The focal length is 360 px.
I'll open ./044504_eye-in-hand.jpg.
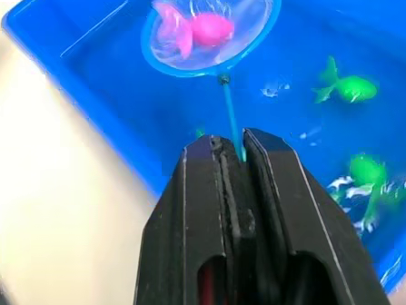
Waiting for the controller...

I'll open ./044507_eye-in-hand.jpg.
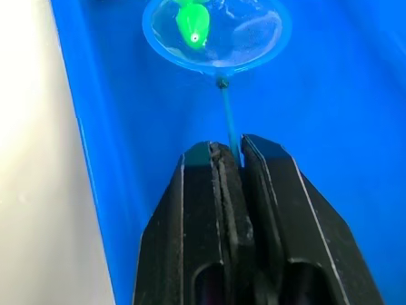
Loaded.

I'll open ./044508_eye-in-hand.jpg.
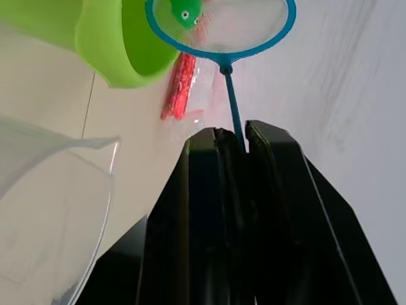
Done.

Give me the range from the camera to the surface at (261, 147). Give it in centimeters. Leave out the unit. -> 7.1
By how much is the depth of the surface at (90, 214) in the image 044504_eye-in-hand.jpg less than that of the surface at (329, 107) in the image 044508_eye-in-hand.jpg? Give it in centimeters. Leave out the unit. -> 41.7
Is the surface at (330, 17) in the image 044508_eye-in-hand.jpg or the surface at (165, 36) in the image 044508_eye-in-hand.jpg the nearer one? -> surface at (165, 36) in the image 044508_eye-in-hand.jpg
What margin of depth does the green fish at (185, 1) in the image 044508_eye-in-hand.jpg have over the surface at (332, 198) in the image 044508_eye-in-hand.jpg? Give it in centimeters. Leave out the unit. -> 9.8
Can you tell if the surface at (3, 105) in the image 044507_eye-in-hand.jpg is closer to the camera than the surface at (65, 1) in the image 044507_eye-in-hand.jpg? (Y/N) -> N.
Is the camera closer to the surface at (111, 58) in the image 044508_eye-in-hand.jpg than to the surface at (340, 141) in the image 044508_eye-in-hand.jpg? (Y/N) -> Y.
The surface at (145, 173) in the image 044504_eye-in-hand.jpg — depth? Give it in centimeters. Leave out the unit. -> 17.6
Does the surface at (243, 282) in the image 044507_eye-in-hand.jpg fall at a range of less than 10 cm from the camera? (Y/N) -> Y.
